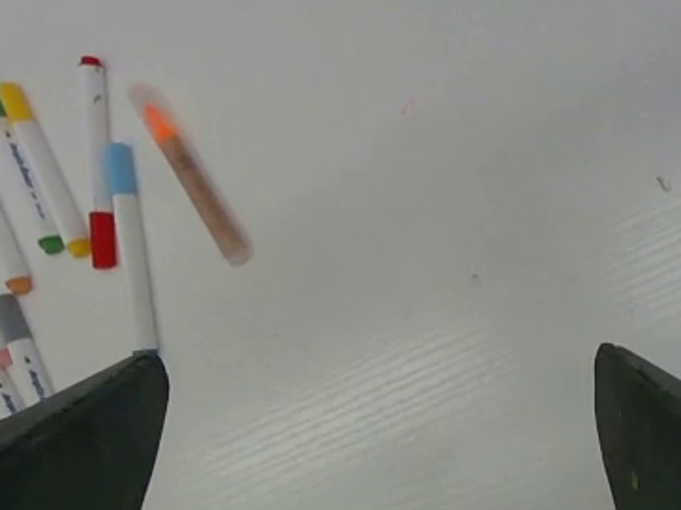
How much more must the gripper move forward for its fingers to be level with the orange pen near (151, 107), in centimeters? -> about 25.1 centimeters
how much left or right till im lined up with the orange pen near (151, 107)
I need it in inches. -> left by 5.2 inches
